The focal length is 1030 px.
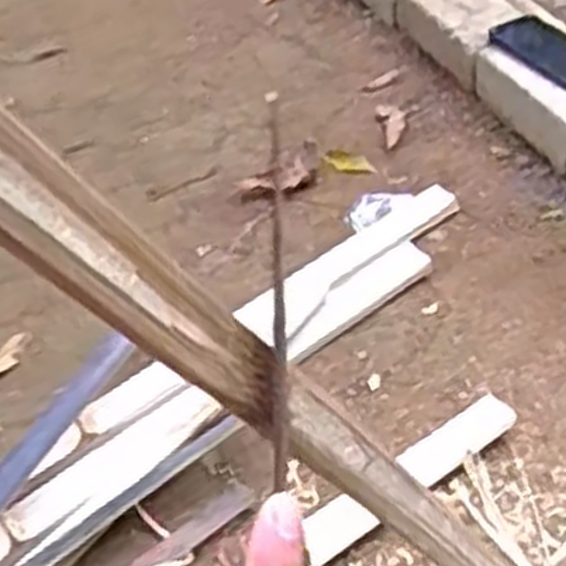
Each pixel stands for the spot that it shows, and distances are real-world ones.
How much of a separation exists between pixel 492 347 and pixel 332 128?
429 millimetres

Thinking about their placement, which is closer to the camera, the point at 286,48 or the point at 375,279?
the point at 375,279

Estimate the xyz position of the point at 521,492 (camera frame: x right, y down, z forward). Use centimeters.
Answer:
(20.1, 17.6, 84.6)

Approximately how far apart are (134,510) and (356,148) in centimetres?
58.2

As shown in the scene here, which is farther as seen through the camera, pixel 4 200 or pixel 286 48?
pixel 286 48

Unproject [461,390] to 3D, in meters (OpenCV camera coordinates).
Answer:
(0.166, 0.100, 0.947)

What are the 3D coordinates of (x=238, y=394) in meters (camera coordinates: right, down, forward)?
(-0.012, 0.032, 0.294)

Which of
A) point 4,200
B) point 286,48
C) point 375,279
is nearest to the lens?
point 4,200

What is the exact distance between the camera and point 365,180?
121.8 cm

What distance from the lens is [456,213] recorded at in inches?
45.70

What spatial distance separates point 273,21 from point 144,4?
0.188 meters

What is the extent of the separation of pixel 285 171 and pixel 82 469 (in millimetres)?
466

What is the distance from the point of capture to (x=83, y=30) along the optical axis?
152.9cm

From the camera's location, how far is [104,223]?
24.8 cm

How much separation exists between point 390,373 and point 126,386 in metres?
0.250

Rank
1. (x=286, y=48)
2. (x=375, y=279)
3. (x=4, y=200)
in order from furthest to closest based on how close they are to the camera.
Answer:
(x=286, y=48) > (x=375, y=279) > (x=4, y=200)

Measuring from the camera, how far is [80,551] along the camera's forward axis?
2.782 ft

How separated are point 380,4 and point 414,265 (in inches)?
20.80

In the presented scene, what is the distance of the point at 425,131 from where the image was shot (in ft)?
4.250

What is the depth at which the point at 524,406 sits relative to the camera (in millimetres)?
925

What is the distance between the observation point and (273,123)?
132.2 centimetres

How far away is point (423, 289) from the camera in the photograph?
3.501ft
